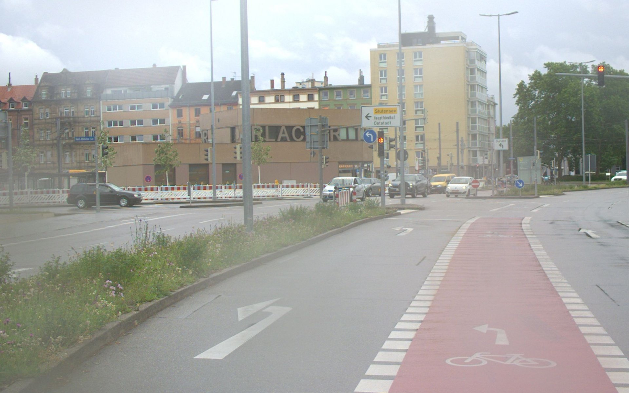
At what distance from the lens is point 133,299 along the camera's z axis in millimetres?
12180

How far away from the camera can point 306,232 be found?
25.5 m

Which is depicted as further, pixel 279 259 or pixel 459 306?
pixel 279 259

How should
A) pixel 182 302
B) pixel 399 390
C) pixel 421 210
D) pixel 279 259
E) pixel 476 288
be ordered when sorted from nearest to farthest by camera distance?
pixel 399 390, pixel 182 302, pixel 476 288, pixel 279 259, pixel 421 210

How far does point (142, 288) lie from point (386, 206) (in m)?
27.6

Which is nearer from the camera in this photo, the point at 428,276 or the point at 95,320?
the point at 95,320

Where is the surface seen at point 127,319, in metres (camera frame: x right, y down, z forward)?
(-1.83, 1.25, 11.14)

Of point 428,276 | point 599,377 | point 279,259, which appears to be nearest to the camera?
point 599,377

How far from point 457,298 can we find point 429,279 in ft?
8.94

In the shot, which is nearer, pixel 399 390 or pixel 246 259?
pixel 399 390

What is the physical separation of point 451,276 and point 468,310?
15.3ft

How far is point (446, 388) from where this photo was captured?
822 cm

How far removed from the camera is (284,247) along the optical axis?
21.5 meters

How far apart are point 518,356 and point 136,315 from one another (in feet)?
13.0

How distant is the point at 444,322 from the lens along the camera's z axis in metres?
12.0

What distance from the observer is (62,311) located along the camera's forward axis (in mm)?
11062

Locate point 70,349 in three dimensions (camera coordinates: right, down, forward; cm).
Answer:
(-198, 128, 920)

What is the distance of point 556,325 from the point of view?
1213 centimetres

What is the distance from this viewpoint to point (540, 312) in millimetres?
13087

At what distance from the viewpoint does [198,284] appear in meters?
14.8

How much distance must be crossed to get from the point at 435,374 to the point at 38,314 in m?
3.83

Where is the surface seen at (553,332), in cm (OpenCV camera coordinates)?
(246, 142, 1143)

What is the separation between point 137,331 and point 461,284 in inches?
261
